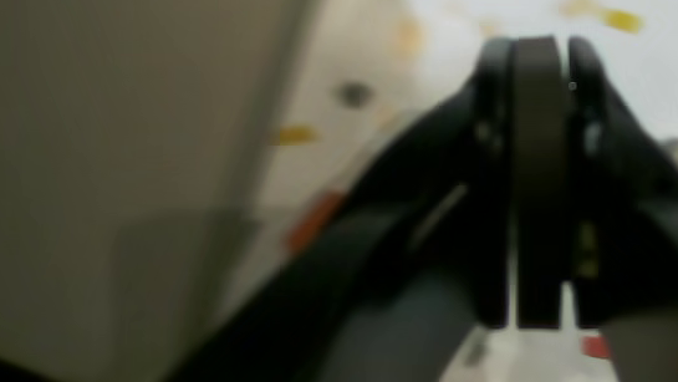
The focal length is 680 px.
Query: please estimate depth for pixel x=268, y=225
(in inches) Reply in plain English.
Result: Pixel x=268, y=225 is at a depth of 7.1 in.
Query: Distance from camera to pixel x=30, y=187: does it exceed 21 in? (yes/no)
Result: No
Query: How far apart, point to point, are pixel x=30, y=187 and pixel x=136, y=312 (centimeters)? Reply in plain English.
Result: Pixel x=30, y=187 and pixel x=136, y=312 sit about 4.5 cm from each other.
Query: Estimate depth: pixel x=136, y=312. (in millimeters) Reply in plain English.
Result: The z-distance from the camera to pixel x=136, y=312 is 202 mm.
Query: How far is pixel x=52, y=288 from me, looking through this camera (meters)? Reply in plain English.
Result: Relative to the camera, pixel x=52, y=288 sits at a depth of 0.210 m.
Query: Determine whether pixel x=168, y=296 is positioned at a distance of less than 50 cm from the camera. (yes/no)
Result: Yes
